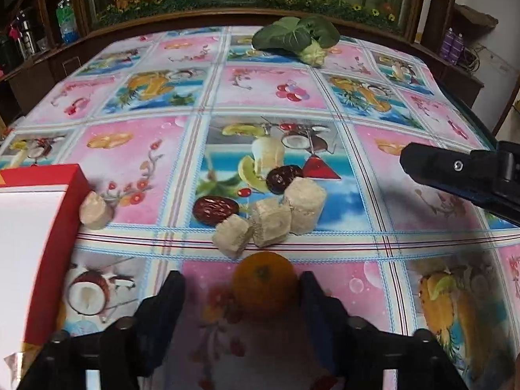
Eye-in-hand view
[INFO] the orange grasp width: 1.2 inches.
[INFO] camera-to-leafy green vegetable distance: 11.8 inches.
